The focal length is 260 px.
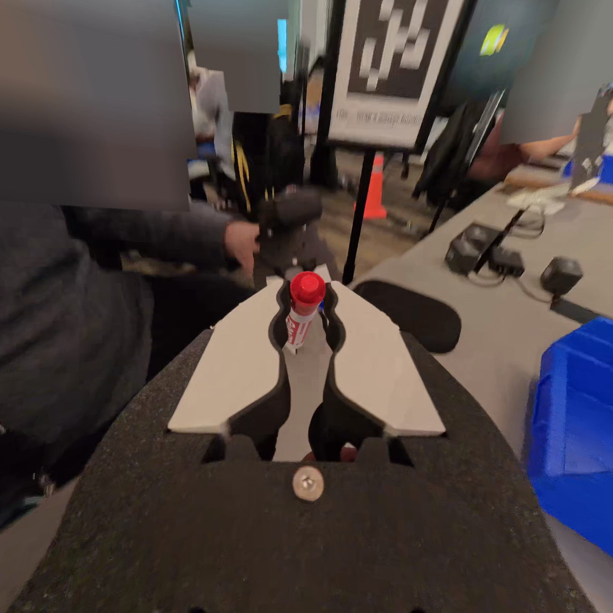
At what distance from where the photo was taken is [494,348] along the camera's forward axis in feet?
1.29

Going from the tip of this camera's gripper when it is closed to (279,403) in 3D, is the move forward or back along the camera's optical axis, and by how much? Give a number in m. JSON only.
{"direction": "back", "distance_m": 0.072}

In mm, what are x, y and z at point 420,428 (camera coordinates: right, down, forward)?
(28, 30, 63)

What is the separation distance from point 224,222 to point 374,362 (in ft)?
1.10

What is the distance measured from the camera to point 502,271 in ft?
2.10

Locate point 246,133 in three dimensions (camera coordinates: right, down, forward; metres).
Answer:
(-0.310, -0.896, 1.331)

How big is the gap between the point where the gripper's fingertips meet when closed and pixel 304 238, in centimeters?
17.2

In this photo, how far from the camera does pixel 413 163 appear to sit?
441.1 cm

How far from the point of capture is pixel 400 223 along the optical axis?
8.519 feet

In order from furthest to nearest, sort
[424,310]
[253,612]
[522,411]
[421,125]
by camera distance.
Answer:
1. [421,125]
2. [424,310]
3. [522,411]
4. [253,612]

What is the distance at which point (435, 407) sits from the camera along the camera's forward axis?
0.222ft

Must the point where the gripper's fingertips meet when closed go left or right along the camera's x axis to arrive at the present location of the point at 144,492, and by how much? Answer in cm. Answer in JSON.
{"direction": "left", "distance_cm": 3.3}

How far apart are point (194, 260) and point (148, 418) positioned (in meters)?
0.36

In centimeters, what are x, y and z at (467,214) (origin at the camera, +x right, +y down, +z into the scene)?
(60.9, -35.0, 97.5)

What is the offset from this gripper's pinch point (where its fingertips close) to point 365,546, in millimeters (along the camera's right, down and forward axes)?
(9, 50, -101)

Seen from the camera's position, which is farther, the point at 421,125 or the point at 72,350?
the point at 421,125

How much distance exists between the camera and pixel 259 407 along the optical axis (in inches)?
2.63

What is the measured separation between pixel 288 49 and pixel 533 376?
208.1cm

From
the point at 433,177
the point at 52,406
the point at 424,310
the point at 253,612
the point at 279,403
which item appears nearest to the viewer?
the point at 253,612

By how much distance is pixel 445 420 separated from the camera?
65 millimetres

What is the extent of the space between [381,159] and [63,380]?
2.79 metres

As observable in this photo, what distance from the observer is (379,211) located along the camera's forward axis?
2.70 m

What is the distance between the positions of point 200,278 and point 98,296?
0.21m

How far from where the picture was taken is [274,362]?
0.08 m

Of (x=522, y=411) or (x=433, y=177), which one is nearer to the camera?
(x=522, y=411)

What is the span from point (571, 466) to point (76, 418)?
53.0 cm

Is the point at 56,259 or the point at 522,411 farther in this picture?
the point at 522,411
